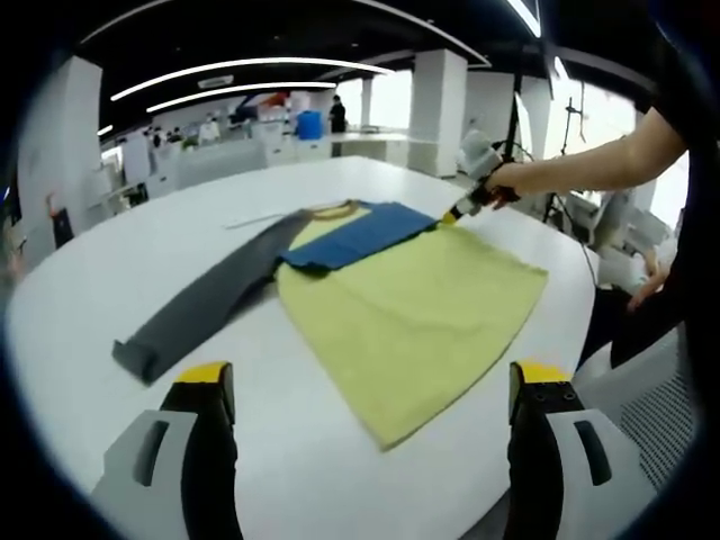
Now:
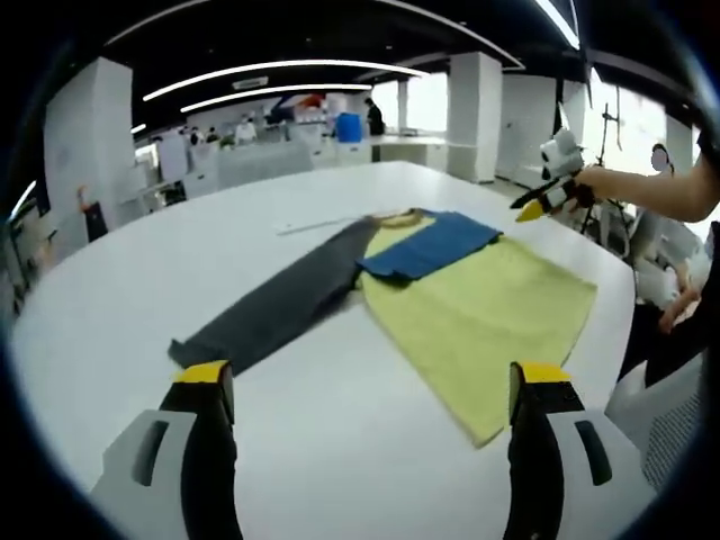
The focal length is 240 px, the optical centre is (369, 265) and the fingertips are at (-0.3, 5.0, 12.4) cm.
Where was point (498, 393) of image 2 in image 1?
[416, 391]
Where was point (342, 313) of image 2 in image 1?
[259, 306]
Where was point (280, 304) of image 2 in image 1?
[208, 298]
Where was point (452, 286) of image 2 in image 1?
[376, 276]
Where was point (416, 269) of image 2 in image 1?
[338, 259]
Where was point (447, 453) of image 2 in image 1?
[354, 454]
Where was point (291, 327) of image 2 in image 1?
[212, 323]
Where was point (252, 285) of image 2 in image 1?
[188, 282]
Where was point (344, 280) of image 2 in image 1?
[264, 272]
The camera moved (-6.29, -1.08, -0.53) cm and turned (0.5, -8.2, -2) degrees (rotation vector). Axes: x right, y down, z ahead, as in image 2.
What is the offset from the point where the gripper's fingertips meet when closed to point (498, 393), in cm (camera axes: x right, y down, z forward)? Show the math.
Match in image 1: (416, 391)
Lens distortion: too large to triangulate
Estimated depth ~ 18.4 cm
Right of the camera ~ 12.6 cm
Down from the camera ~ 12.5 cm
From the fingertips = (right, down, depth) - fingertips = (12.6, 12.5, 18.4) - (-0.3, 5.0, 12.4) = (12.9, 7.5, 6.0) cm
Between the fingers? no
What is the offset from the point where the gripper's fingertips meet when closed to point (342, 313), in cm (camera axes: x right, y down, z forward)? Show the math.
Match in image 1: (259, 306)
Lens distortion: too large to triangulate
Estimated depth ~ 28.4 cm
Right of the camera ~ -3.3 cm
Down from the camera ~ 5.8 cm
From the fingertips = (right, down, depth) - fingertips = (-3.3, 5.8, 28.4) - (-0.3, 5.0, 12.4) = (-3.0, 0.8, 16.0) cm
Between the fingers? no
